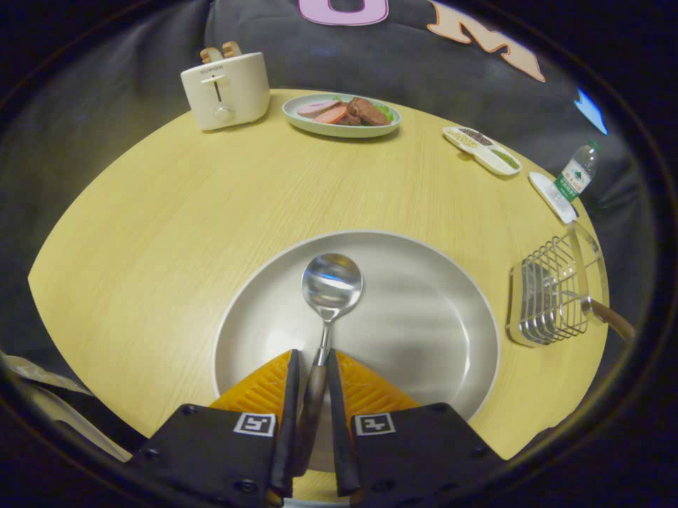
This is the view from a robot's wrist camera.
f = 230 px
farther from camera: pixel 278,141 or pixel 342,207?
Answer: Pixel 278,141.
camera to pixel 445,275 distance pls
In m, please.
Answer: 0.181 meters.
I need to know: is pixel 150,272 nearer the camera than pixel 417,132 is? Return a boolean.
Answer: True
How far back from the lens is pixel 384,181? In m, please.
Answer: 0.269 meters.
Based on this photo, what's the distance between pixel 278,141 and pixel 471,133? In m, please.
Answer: 0.396 meters.
